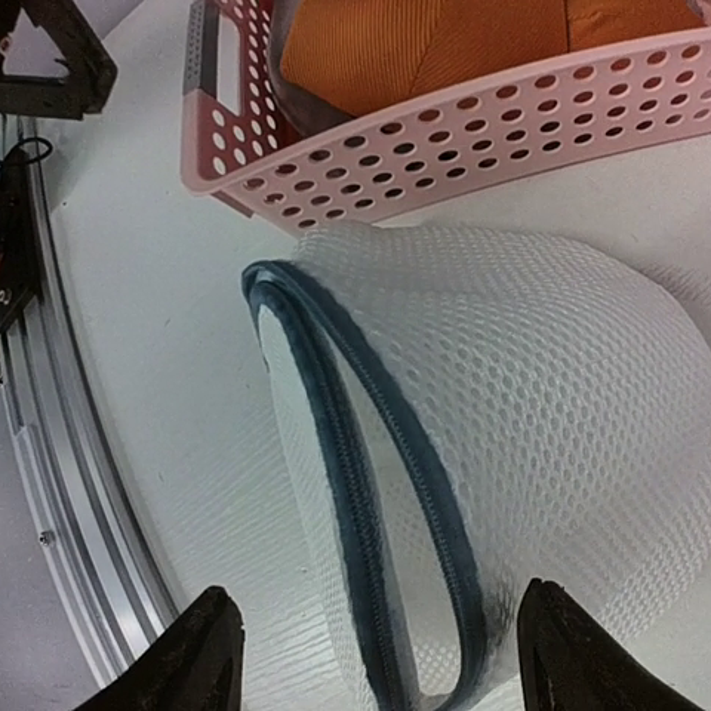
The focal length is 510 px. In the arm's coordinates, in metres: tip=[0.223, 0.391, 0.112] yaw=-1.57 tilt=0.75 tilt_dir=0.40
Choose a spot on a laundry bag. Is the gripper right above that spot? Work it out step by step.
Laundry bag: pixel (502, 406)
Where the gripper would land: (382, 610)
Gap right in the picture ~ 0.023 m
Gap up in the picture ~ 0.042 m
Picture right, in the arm's axes = (cos(yaw), sin(yaw)) = (cos(-1.57), sin(-1.57)) = (0.001, -1.000)
Picture up, in the arm's axes = (-sin(yaw), cos(yaw)) = (1.000, 0.001)
Move = gap right * picture right + gap up * picture up = 0.023 * (0.001, -1.000) + 0.042 * (1.000, 0.001) = (0.042, -0.023) m
Target = tip + move = (0.223, 0.391) + (0.042, -0.023) = (0.265, 0.368) m
Length of the move = sqrt(0.042**2 + (-0.023)**2) = 0.048 m
Lined up (within 0.02 m)? 0.048 >= 0.02, so no
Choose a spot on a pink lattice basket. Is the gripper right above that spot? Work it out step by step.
Pink lattice basket: pixel (548, 114)
Where the gripper would land: (382, 610)
Gap right in the picture ~ 0.046 m
Gap up in the picture ~ 0.156 m
Picture right, in the arm's axes = (cos(yaw), sin(yaw)) = (cos(-1.57), sin(-1.57)) = (0.001, -1.000)
Picture up, in the arm's axes = (-sin(yaw), cos(yaw)) = (1.000, 0.001)
Move = gap right * picture right + gap up * picture up = 0.046 * (0.001, -1.000) + 0.156 * (1.000, 0.001) = (0.156, -0.046) m
Target = tip + move = (0.223, 0.391) + (0.156, -0.046) = (0.379, 0.345) m
Length of the move = sqrt(0.156**2 + (-0.046)**2) = 0.163 m
Lined up (within 0.02 m)? 0.163 >= 0.02, so no
